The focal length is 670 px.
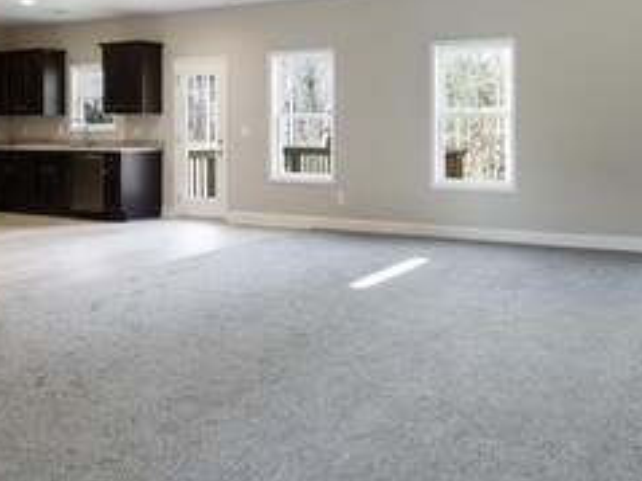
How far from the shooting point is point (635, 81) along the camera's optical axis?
18.1 feet

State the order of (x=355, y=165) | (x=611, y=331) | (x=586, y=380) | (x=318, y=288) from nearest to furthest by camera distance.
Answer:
1. (x=586, y=380)
2. (x=611, y=331)
3. (x=318, y=288)
4. (x=355, y=165)

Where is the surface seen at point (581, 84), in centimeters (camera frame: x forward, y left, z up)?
(584, -245, 146)

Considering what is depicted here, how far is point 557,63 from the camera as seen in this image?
5958 mm

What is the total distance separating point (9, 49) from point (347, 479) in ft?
32.7

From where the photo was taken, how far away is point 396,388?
122 inches

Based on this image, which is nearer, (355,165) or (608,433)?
(608,433)

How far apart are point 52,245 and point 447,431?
5.78m

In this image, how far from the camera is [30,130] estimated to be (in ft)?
35.7

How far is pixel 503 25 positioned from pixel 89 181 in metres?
5.88

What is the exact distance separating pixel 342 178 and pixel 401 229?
0.94m

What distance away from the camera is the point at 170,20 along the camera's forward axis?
898 centimetres

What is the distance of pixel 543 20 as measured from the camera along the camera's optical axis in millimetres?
5979

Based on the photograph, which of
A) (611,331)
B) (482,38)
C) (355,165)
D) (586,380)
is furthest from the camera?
(355,165)

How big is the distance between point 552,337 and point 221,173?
5934mm

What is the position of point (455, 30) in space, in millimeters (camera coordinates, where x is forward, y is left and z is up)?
(6572, -1387, 2165)

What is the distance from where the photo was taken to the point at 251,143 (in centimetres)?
846

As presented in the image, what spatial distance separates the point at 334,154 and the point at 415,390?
195 inches

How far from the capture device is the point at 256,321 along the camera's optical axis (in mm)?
4299

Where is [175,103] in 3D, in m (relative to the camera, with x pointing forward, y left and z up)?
(9.15, 1.76, 1.83)

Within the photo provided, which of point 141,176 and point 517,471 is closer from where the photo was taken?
point 517,471

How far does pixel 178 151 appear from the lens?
30.4 ft

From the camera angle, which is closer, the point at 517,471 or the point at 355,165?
the point at 517,471
